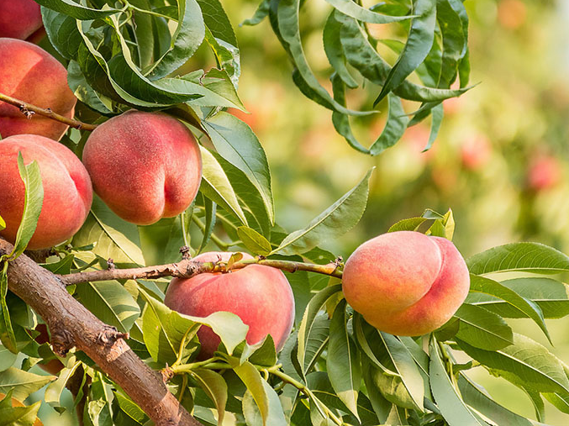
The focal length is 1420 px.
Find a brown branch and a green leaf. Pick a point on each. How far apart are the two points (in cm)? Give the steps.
Brown branch: pixel (199, 269), depth: about 85.0 cm
Green leaf: pixel (524, 260), depth: about 87.1 cm
Offset in the image plane: about 19.9 cm
Depth offset = 87.1 - 85.0 = 2.1 cm
Total distance = sqrt(offset in the image plane^2 + depth offset^2) = sqrt(19.9^2 + 2.1^2) = 20.0 cm
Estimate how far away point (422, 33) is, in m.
0.882
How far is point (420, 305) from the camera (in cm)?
80.7
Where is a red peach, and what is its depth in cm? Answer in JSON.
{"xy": [12, 81], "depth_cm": 85.6}
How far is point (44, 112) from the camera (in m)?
0.860
